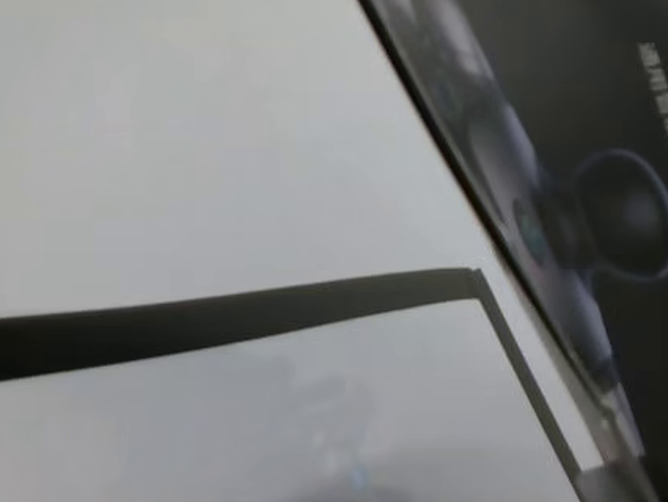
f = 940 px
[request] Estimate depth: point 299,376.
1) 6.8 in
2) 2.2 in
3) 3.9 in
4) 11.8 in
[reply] 4) 11.8 in
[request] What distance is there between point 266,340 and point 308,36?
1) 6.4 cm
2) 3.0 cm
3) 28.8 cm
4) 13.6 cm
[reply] 4) 13.6 cm
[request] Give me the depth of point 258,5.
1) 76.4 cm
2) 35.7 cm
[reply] 2) 35.7 cm
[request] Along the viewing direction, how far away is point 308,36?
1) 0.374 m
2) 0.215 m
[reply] 1) 0.374 m
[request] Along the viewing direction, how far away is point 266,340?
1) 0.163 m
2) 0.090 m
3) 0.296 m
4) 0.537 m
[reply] 3) 0.296 m
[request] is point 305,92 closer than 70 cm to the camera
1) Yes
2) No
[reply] 1) Yes
